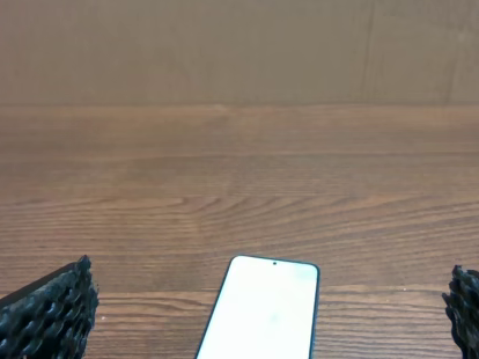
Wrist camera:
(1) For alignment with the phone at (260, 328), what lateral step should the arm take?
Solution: 1.0cm to the left
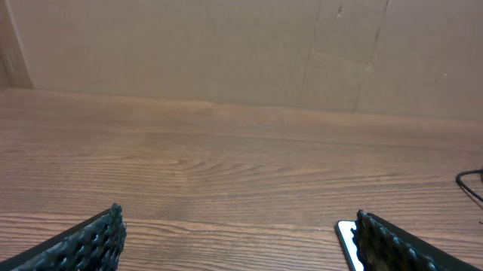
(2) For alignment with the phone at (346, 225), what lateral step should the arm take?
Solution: 12.9cm to the right
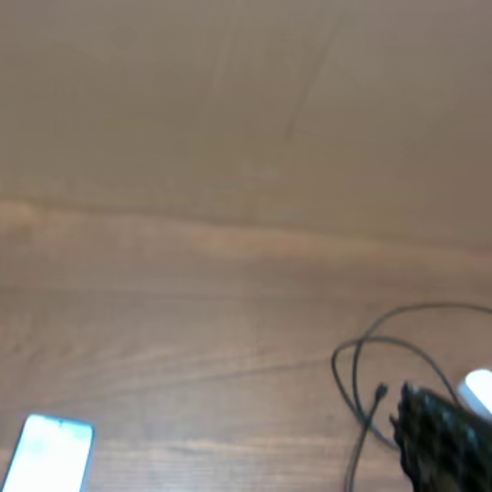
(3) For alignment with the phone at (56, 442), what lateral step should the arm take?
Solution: 14.3cm to the left
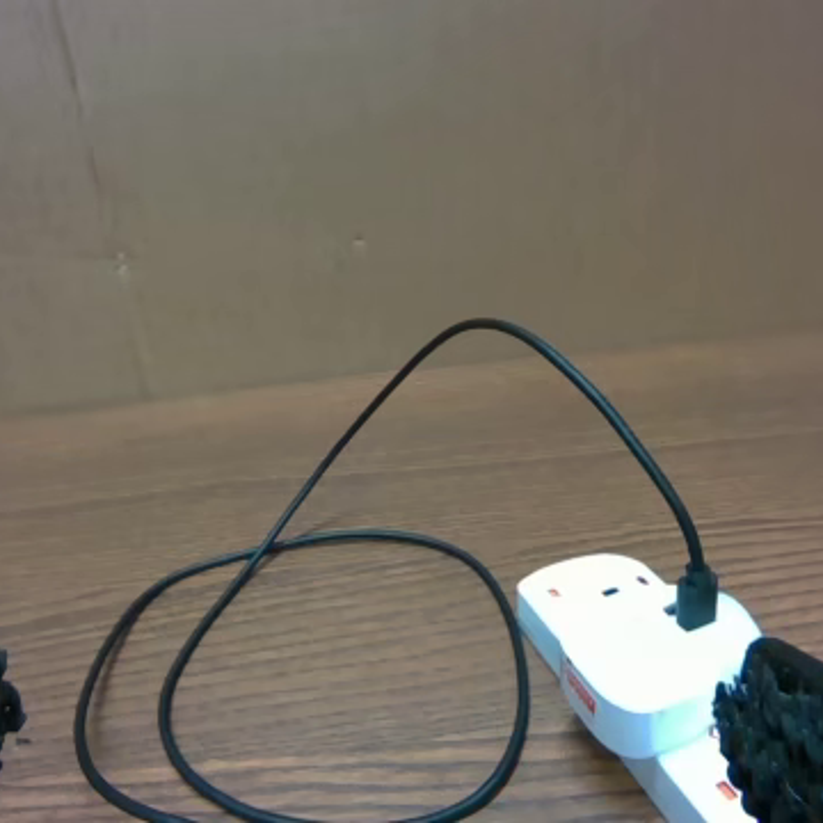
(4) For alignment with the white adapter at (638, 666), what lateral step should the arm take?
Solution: 9.4cm to the right
